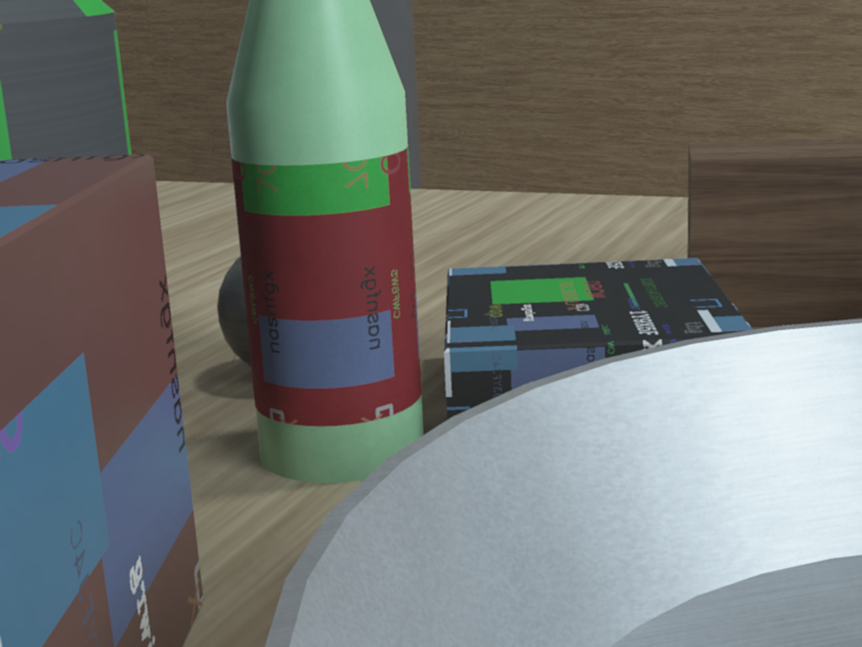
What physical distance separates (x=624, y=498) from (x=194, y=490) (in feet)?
0.391

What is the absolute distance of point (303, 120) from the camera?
283 millimetres

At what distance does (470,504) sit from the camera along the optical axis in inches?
8.33

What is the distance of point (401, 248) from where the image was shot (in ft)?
0.992

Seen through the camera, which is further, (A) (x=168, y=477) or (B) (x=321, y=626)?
(A) (x=168, y=477)

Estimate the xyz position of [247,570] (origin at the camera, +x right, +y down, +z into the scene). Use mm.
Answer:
(-39, 53, 266)

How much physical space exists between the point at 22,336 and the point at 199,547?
0.123m

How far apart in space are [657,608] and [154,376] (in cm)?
10.2

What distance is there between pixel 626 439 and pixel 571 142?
3768mm

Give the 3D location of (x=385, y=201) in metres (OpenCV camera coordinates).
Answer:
(-0.011, -0.029, 0.295)

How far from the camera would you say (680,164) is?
372.2cm

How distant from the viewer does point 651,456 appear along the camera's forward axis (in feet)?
0.798

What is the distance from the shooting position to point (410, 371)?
312 mm

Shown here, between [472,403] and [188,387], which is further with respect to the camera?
[188,387]

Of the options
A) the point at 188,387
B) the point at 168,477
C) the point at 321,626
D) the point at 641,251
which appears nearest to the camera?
the point at 321,626

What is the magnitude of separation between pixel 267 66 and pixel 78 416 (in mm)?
124

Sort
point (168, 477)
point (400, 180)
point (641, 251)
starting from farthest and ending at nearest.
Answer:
point (641, 251) > point (400, 180) > point (168, 477)

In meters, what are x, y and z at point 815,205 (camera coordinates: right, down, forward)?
(0.123, -0.038, 0.399)

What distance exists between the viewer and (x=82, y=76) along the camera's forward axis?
0.839 feet

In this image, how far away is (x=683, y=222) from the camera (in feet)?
1.879

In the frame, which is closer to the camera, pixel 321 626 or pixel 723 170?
pixel 321 626

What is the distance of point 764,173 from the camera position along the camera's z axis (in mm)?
399

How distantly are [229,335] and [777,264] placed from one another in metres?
0.178
